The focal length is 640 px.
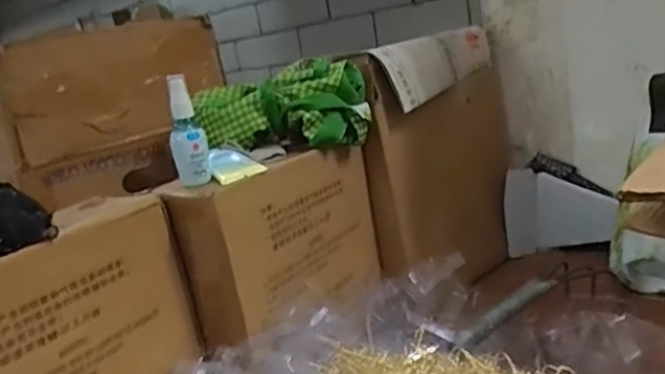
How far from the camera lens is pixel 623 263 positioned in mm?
848

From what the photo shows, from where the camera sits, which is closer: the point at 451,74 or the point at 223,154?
the point at 223,154

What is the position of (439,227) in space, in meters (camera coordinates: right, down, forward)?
(0.160, 0.060, 0.947)

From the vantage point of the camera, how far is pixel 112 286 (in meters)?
0.631

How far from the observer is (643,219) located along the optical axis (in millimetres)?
547

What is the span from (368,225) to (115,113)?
36.8cm

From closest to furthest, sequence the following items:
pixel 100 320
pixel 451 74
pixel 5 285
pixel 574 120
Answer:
pixel 5 285
pixel 100 320
pixel 451 74
pixel 574 120

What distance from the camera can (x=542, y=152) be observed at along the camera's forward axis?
1085 millimetres

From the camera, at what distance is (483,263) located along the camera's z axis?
40.51 inches

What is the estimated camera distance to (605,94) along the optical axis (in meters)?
1.006

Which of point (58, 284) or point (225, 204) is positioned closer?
point (58, 284)

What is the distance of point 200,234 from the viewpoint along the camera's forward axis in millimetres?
659

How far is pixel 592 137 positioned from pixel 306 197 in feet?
1.742

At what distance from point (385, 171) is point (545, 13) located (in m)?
0.400

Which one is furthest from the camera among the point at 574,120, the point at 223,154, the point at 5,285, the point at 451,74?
the point at 574,120

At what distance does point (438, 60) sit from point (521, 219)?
332 mm

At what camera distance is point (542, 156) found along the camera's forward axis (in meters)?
1.051

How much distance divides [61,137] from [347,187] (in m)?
0.374

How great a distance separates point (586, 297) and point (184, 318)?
552mm

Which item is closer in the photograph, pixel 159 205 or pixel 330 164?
pixel 159 205

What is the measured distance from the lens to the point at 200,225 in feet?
2.157

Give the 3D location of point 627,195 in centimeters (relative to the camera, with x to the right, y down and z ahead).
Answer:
(24.4, 0.7, 52.6)

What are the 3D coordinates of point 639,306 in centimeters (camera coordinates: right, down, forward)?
(40.0, 15.6, 82.8)
